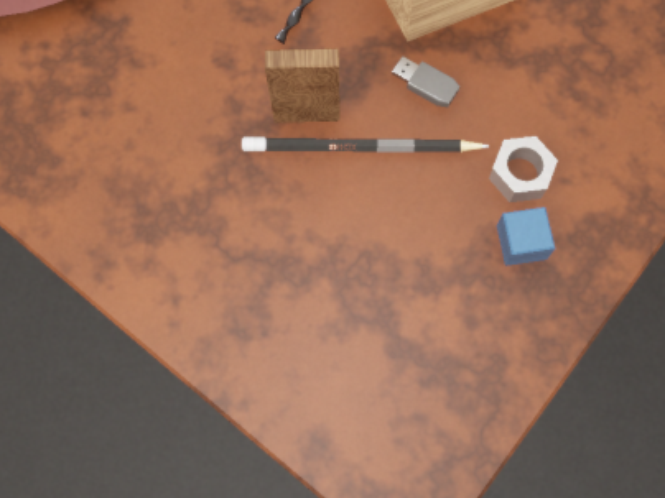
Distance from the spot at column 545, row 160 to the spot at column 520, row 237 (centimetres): 5.2 cm
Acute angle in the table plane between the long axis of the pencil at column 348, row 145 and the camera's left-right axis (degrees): 1°
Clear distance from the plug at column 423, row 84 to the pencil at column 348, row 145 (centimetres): 2.2 cm
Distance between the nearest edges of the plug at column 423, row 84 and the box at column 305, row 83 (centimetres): 3.7 cm
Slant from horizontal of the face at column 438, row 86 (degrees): 1°
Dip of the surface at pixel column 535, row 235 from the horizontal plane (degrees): 0°
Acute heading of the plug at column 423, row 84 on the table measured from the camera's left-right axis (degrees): 33°
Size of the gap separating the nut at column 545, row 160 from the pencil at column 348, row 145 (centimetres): 0.7 cm
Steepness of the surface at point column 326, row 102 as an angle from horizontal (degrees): 90°
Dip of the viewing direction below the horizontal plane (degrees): 73°
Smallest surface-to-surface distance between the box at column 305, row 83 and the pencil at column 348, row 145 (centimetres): 1.1 cm
